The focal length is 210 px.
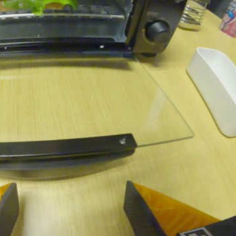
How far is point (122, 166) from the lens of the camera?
194 mm

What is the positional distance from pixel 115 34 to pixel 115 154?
0.19 meters

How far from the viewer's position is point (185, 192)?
19.3cm

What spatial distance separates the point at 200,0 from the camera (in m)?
0.41

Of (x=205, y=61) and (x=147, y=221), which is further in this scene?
(x=205, y=61)

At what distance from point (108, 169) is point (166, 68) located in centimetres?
21.2

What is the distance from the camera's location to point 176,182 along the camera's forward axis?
198mm

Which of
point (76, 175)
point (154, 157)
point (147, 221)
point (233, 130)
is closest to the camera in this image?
point (147, 221)

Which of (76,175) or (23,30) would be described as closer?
(76,175)

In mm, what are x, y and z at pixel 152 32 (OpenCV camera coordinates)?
(49, -125, 255)

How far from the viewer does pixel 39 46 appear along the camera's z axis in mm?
237

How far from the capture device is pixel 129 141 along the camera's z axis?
16.8cm

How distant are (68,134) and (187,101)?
0.17 meters

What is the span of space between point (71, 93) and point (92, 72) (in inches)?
1.96

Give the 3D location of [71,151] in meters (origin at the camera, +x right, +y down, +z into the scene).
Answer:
(-0.032, 0.028, 0.149)

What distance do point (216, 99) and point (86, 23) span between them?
20.3cm

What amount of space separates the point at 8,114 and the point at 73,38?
0.14 m

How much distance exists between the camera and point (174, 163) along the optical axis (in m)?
0.21

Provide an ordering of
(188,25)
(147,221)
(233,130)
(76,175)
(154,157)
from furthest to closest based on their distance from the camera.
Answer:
(188,25) > (233,130) > (154,157) > (76,175) > (147,221)

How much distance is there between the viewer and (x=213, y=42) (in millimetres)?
468

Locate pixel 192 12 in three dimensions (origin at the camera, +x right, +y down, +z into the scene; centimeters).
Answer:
(19.5, -28.0, 43.6)

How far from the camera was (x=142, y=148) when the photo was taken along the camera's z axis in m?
0.21
